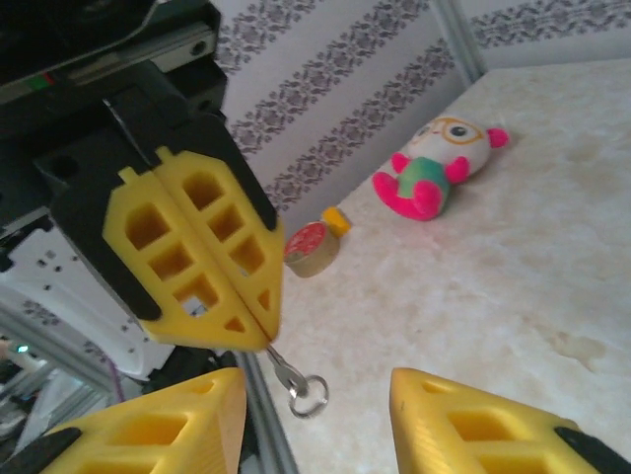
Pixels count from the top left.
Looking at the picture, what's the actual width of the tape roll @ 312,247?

9.1 centimeters

